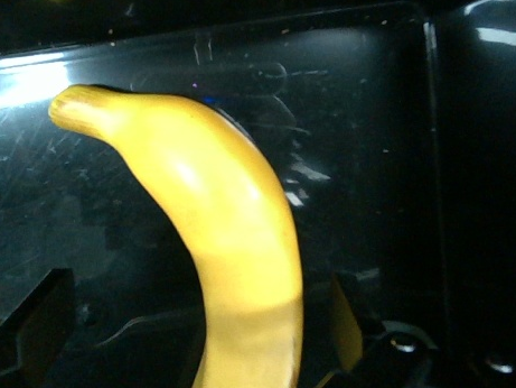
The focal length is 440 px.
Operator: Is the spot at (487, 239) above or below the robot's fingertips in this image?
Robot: above
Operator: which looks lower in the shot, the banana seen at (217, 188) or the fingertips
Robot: the fingertips
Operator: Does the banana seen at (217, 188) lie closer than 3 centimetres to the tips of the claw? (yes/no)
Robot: no
